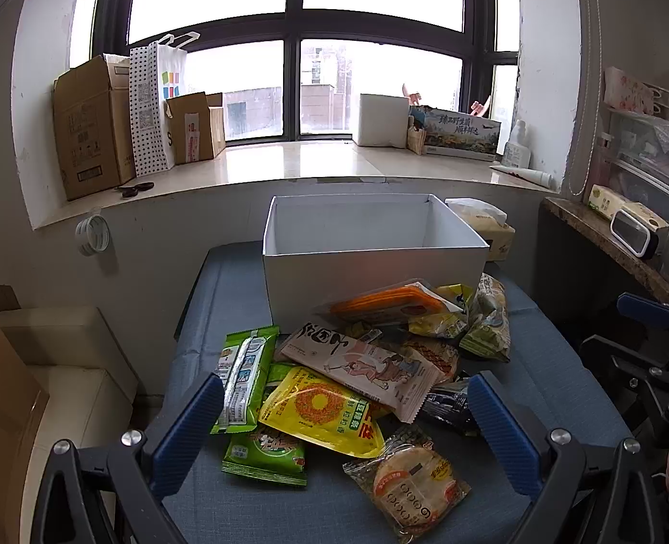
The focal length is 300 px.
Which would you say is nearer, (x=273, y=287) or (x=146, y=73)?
(x=273, y=287)

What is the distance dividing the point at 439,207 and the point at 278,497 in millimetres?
486

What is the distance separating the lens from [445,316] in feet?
1.092

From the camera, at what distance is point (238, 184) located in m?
0.541

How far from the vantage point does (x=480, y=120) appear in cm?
80.7

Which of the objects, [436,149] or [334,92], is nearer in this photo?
[436,149]

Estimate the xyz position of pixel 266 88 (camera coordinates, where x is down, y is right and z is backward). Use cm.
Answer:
(-67.4, -25.3, -91.3)

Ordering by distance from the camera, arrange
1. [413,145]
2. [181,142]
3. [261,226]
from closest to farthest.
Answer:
1. [261,226]
2. [181,142]
3. [413,145]

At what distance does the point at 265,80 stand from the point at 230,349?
3.221 feet

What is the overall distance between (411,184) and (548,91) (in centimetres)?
60.3

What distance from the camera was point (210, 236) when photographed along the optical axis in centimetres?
58.5

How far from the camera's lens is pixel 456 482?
0.201m

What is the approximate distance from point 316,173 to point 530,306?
483 millimetres

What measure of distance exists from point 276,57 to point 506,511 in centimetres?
126.8

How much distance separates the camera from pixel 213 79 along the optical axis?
2.786 ft

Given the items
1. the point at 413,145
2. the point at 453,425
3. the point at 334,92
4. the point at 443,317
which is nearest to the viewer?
the point at 453,425

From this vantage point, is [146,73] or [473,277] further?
[146,73]

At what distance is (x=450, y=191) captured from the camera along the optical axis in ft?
2.012

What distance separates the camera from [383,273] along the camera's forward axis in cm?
35.8

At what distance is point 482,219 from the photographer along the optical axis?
20.64 inches

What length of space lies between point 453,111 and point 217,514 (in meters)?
1.060

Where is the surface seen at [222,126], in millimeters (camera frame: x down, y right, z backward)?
(-513, -394, -895)

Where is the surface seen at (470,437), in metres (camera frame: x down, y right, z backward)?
(0.172, 0.141, -0.249)
